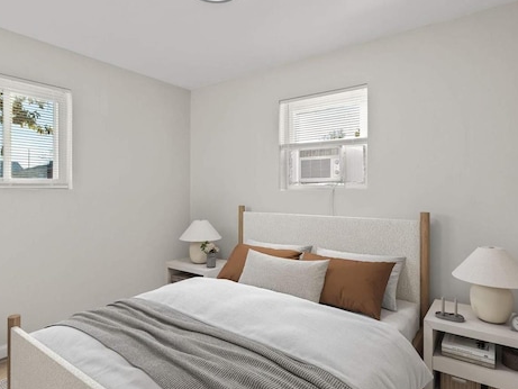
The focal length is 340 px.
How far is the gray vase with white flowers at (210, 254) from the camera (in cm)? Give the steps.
Edge pixels: (207, 241), (215, 267)
True span ≈ 28.7 cm
Apparent span = √((215 − 207)² + (267 − 241)²) = 27 px
Distance from the camera = focal length × true span / apparent span = 340 × 28.7 / 27 = 361.4 cm
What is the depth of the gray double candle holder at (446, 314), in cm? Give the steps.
Edge pixels: (435, 313), (465, 319)
True span ≈ 19.4 cm
Apparent span = √((465 − 435)² + (319 − 313)²) = 31 px
Distance from the camera = focal length × true span / apparent span = 340 × 19.4 / 31 = 212.8 cm
